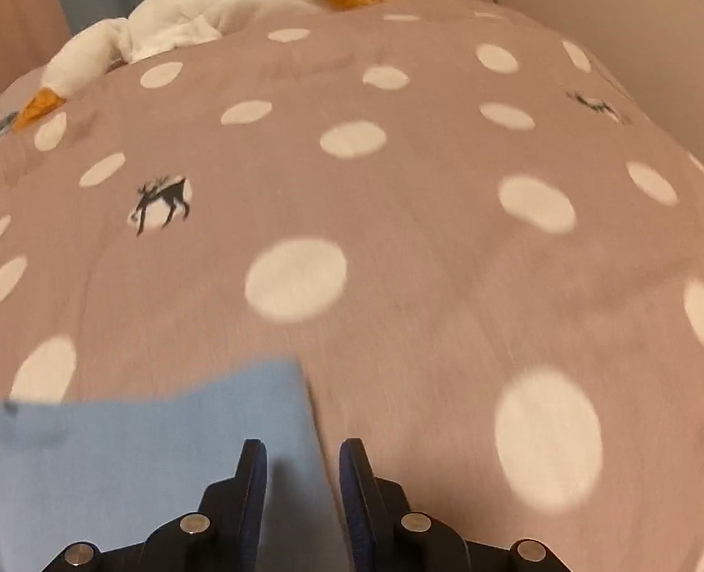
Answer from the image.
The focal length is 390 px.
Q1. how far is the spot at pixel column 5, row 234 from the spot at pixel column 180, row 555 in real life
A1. Measured in 3D, the distance from the spot at pixel column 180, row 555 to the spot at pixel column 5, row 234 is 549 mm.

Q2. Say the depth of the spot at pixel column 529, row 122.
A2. The estimated depth of the spot at pixel column 529, row 122 from the camera is 408 mm.

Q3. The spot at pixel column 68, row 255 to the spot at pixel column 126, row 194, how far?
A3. A string stretched from the spot at pixel column 68, row 255 to the spot at pixel column 126, row 194 would measure 95 mm.

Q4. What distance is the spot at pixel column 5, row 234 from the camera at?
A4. Measured from the camera, the spot at pixel column 5, row 234 is 369 mm away.

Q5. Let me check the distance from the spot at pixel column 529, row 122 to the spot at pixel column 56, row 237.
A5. Between the spot at pixel column 529, row 122 and the spot at pixel column 56, row 237, the distance is 554 mm.

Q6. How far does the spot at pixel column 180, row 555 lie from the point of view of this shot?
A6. The estimated depth of the spot at pixel column 180, row 555 from the camera is 53 mm.

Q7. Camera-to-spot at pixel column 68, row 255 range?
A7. Seen from the camera, the spot at pixel column 68, row 255 lies at a depth of 306 mm.

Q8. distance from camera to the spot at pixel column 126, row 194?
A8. The spot at pixel column 126, row 194 appears at a camera distance of 364 mm.

